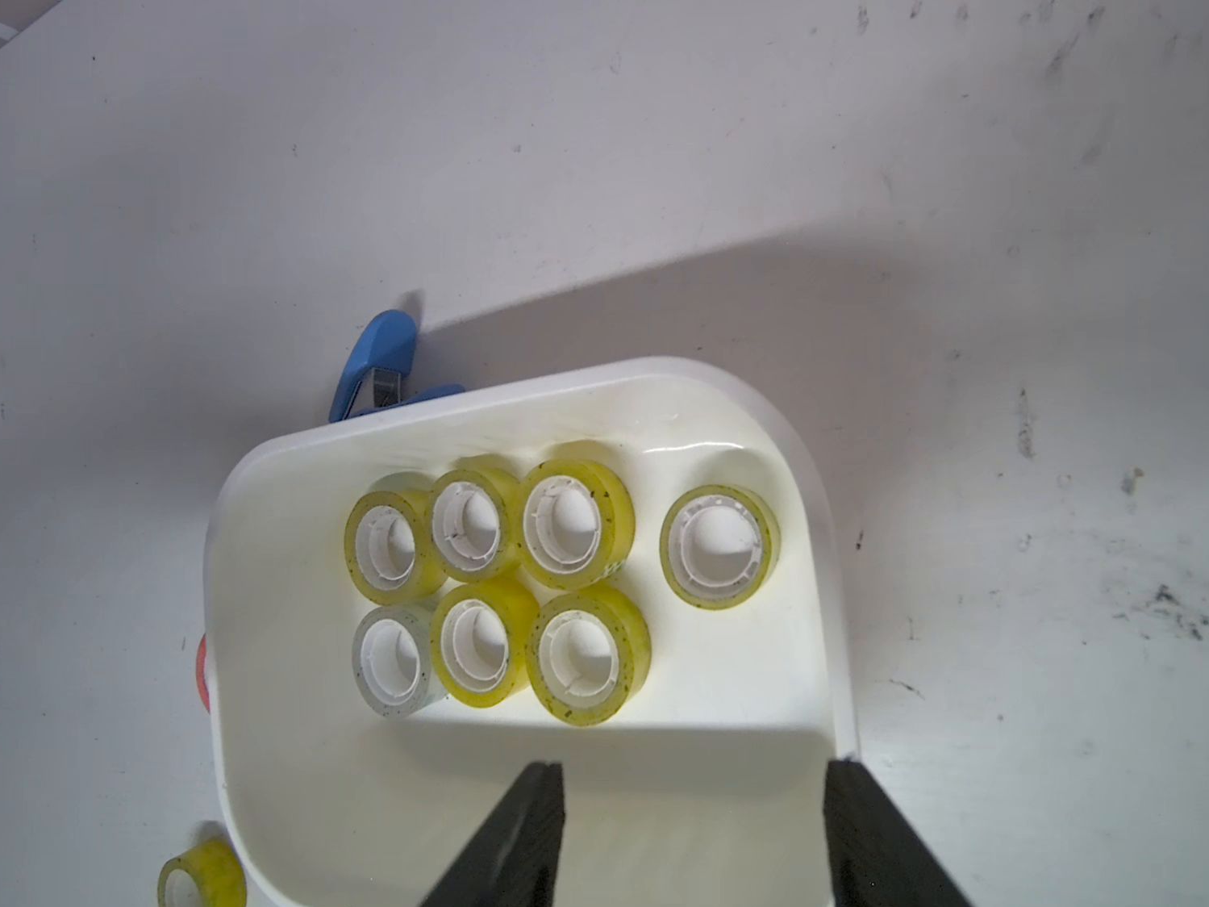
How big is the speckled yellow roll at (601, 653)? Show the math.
Physical size: about 5.1 cm
Edges: (529, 673), (649, 640)
Size in pixels = sqrt((649 - 529)^2 + (673 - 640)^2) = 124 px
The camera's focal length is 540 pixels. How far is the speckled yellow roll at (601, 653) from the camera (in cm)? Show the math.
Depth = focal length * physical size / size in pixels = 540 * 5.1 / 124 = 22.2 cm
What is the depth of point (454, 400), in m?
0.18
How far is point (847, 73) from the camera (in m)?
0.20
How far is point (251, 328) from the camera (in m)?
0.31
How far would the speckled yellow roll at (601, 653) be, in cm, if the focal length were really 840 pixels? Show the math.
Depth = focal length * physical size / size in pixels = 840 * 5.1 / 124 = 34.5 cm
